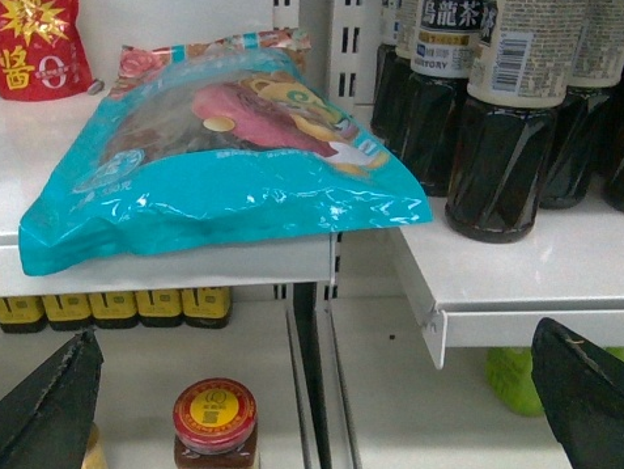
1. Please report the distance between the fingertips and the red-lidded jar at 216,446. Use cm. Answer in a sentence.
I estimate 35.5 centimetres.
2. Tell me the along-axis distance from the gripper's tips to the teal bag at 229,169. Use cm. Tell me briefly.
Estimated 17.6 centimetres.
3. How much left-right adjustment before the fingers are lined up with the teal bag at 229,169? Use cm. Reply in plain English.
2.6 centimetres left to line up with the teal bag at 229,169.
